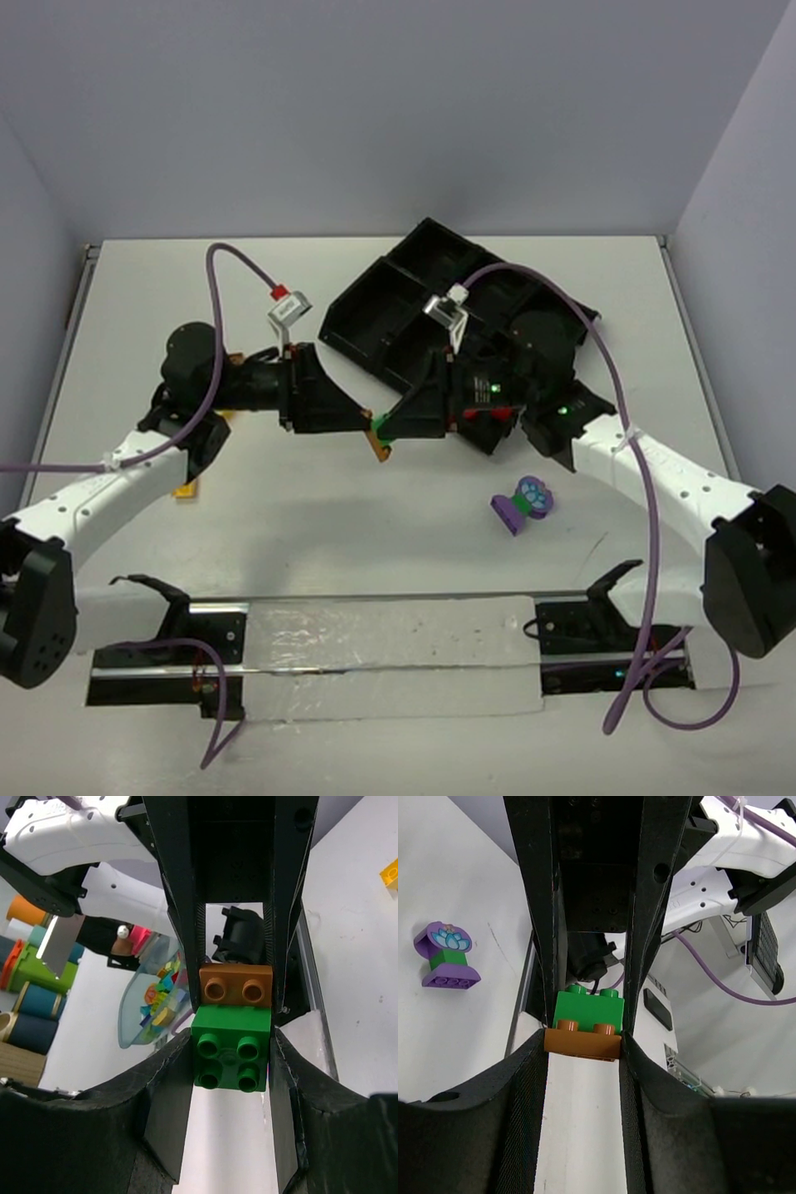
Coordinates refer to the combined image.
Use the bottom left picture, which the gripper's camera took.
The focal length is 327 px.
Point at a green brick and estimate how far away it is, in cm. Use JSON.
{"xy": [231, 1050], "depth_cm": 13.4}
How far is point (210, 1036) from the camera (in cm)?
12.9
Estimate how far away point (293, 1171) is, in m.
0.071
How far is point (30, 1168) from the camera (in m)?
0.039
